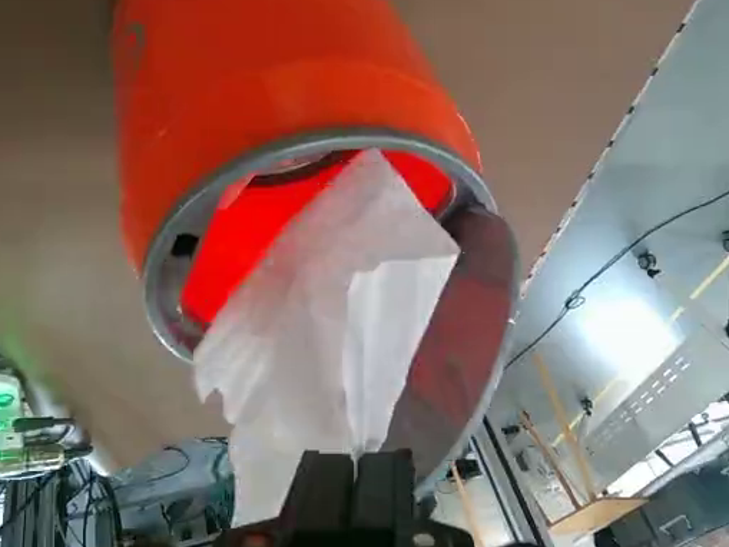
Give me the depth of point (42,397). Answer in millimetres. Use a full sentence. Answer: Point (42,397) has a depth from the camera of 580 mm.
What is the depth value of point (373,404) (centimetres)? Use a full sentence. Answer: Point (373,404) appears at a camera distance of 15.7 cm.
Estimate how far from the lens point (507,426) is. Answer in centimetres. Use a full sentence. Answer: Point (507,426) lies at roughly 309.3 cm from the camera.
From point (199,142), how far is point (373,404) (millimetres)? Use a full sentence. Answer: The distance of point (199,142) from point (373,404) is about 121 mm.
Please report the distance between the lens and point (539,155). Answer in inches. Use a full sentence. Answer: From where the picture was taken, point (539,155) is about 20.9 in away.
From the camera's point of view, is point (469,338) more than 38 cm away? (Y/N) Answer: N
